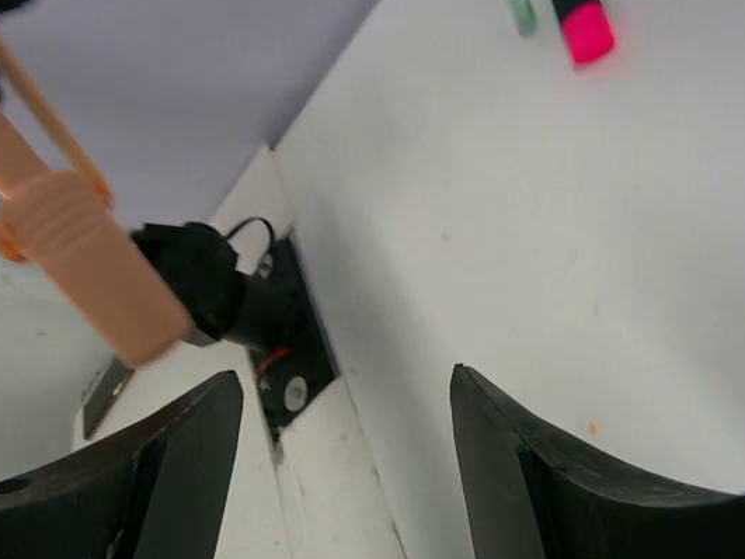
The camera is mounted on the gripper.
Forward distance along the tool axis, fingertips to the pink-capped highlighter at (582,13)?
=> About 28.2 cm.
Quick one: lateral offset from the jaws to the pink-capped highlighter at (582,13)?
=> Should be 14.4 cm to the right.
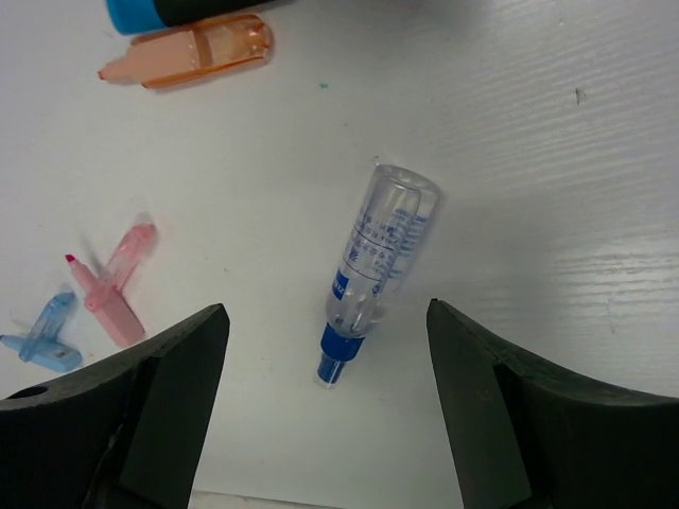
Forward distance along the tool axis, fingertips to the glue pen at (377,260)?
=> About 4.3 cm.
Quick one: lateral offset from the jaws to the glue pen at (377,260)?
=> Should be 2.2 cm to the right.
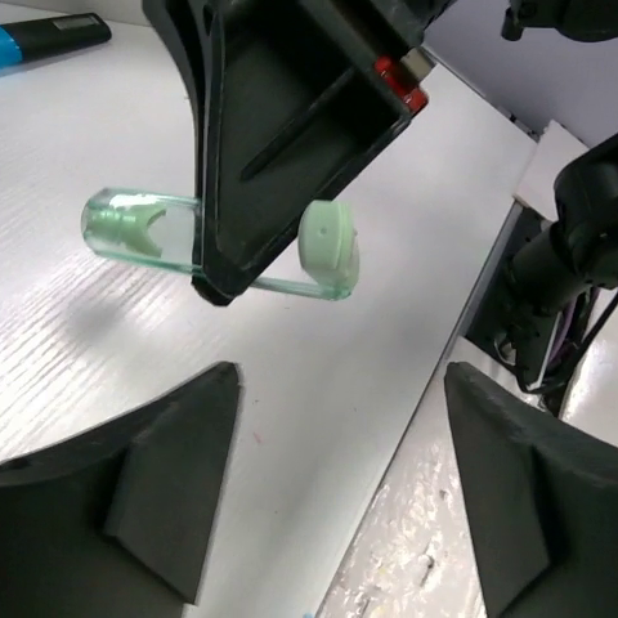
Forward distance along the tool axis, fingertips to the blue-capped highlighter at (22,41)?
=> About 27.0 cm.
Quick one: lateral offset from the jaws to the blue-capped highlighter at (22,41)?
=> Should be 21.8 cm to the left.
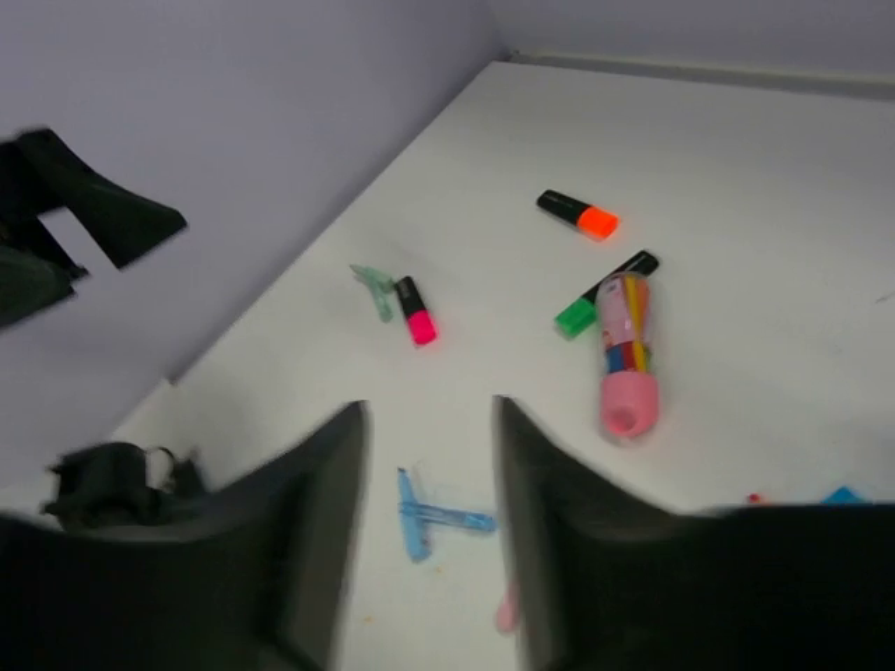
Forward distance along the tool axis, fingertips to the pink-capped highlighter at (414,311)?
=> About 31.9 cm.
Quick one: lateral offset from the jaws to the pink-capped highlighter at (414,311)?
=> Should be 3.1 cm to the left.
